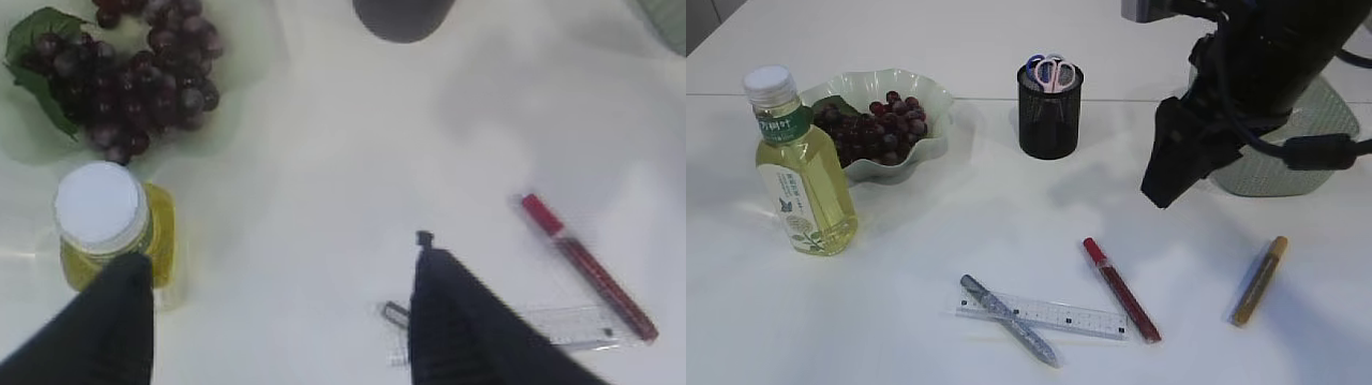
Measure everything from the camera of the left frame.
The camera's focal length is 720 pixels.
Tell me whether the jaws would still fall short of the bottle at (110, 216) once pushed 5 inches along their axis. Yes
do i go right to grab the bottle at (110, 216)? No
